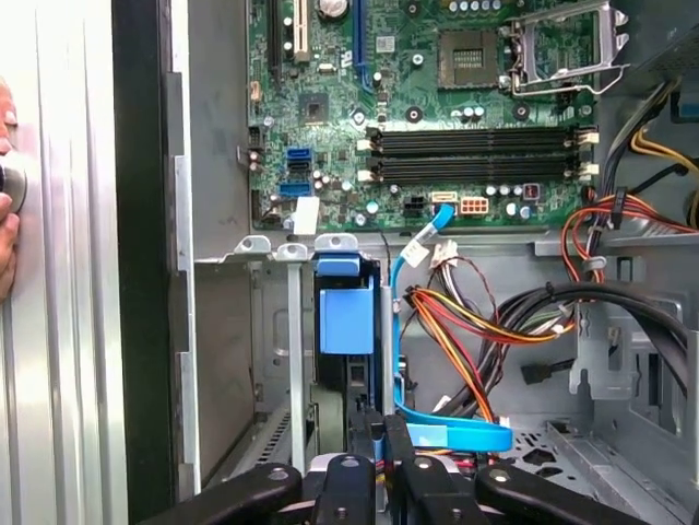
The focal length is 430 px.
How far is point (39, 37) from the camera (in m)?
0.344
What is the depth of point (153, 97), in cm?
16.1
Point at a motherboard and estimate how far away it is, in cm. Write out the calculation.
Location: (387, 114)
Opposite edges: (249, 115), (594, 115)
Size in pixels = 594 − 249 = 345 px
Actual size ≈ 24.7 cm
Depth = focal length × actual size / size in pixels = 430 × 24.7 / 345 = 30.8 cm
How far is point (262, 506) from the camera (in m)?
0.095
